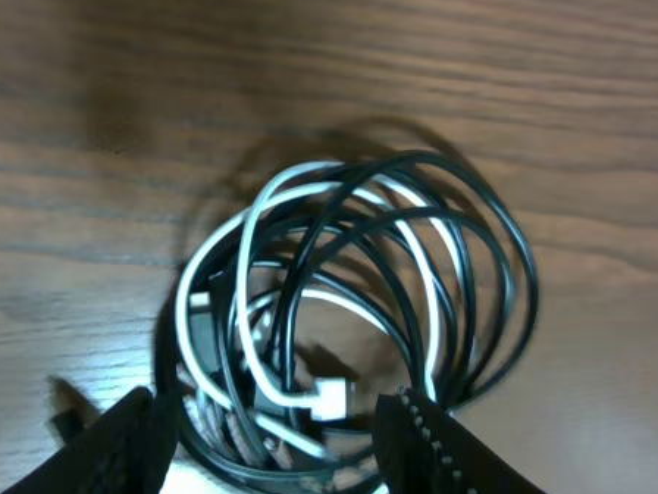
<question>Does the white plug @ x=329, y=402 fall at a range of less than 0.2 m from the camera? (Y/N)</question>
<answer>Y</answer>
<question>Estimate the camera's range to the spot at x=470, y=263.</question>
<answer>approx. 0.193 m</answer>
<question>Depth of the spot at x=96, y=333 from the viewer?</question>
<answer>approx. 0.153 m</answer>
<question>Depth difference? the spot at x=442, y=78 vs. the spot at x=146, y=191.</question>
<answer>approx. 0.032 m</answer>
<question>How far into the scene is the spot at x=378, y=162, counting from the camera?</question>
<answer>approx. 0.165 m</answer>
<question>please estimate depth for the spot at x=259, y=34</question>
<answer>approx. 0.155 m</answer>
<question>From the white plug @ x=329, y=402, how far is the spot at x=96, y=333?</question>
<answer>approx. 0.085 m</answer>
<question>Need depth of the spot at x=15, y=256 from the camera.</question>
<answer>approx. 0.140 m</answer>
